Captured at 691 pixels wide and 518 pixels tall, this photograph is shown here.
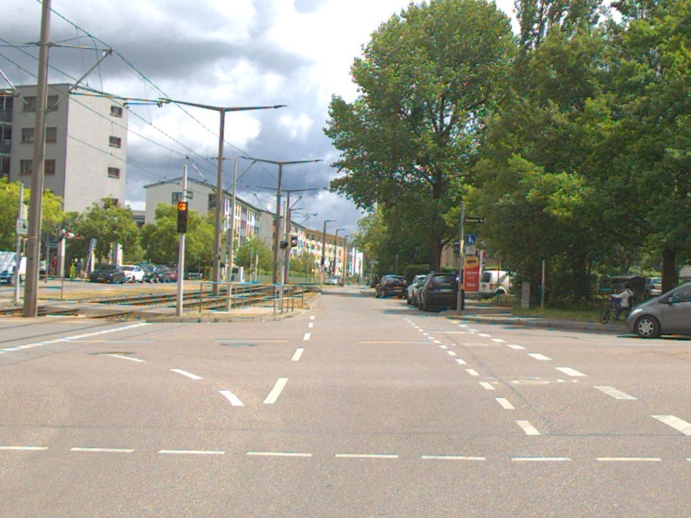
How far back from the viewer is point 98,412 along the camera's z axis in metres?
11.6

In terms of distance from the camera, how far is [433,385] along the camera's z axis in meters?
14.7

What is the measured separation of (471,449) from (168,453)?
2.44 meters

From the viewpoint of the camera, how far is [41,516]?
7000mm

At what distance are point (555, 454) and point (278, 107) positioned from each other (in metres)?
53.0

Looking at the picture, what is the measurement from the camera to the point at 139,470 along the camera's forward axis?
851 centimetres

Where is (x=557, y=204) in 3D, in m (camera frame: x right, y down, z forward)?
(7.77, -1.89, 41.42)

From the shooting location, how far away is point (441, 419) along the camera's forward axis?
36.6 ft

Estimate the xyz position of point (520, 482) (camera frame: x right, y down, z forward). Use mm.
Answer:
(1226, 1496, 7965)

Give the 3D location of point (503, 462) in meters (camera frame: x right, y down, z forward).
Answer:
(1.24, 1.51, 8.86)

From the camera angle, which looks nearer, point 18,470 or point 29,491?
point 29,491

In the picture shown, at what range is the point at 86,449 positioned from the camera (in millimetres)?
9279

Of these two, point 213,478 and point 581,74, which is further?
point 581,74

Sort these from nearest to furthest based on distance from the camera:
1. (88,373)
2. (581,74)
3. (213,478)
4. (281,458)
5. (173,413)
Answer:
(213,478) < (281,458) < (173,413) < (88,373) < (581,74)

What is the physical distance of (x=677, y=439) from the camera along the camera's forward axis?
9.91 metres

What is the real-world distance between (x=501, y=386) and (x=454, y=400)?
199cm

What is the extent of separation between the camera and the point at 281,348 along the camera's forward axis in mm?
21459

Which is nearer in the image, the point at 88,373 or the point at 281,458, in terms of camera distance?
the point at 281,458

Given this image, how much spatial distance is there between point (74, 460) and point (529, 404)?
564 cm

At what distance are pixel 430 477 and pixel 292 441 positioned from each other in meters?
1.91

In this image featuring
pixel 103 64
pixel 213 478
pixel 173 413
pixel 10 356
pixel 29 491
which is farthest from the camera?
pixel 103 64

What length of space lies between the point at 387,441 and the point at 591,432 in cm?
201

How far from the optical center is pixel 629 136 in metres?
43.0
